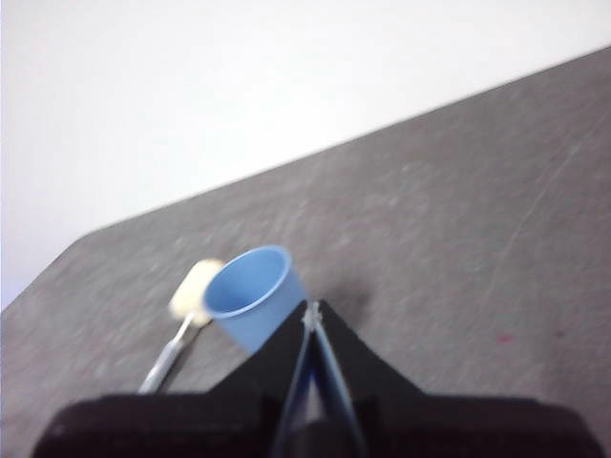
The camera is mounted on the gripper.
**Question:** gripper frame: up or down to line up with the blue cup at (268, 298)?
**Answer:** Down.

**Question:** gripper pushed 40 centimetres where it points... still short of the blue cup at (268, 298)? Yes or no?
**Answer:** No.

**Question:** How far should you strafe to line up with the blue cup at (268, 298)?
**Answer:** Left: 32 millimetres.

